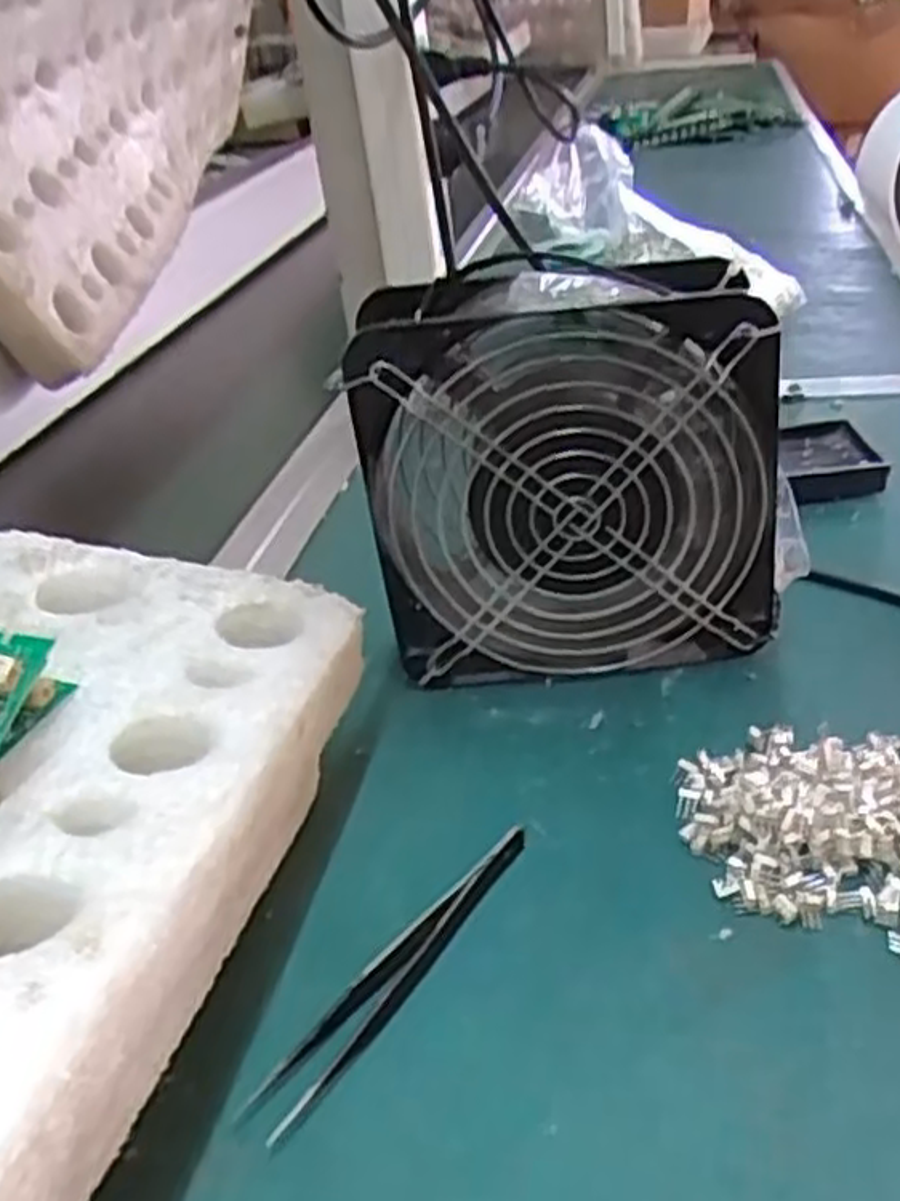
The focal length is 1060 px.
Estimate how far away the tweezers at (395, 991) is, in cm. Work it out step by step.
Edges: (525, 841), (267, 1141)
Physical span across the line of sight ≈ 11.4 cm
Span in the image = √((525 - 267)² + (1141 - 841)²) = 396 px
Depth = focal length · physical span / span in the image = 1060 · 11.4 / 396 = 30.5 cm
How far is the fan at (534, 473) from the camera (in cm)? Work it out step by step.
Edges: (360, 470), (777, 470)
Physical span across the line of sight ≈ 16.2 cm
Span in the image = 777 - 360 = 417 px
Depth = focal length · physical span / span in the image = 1060 · 16.2 / 417 = 41.2 cm
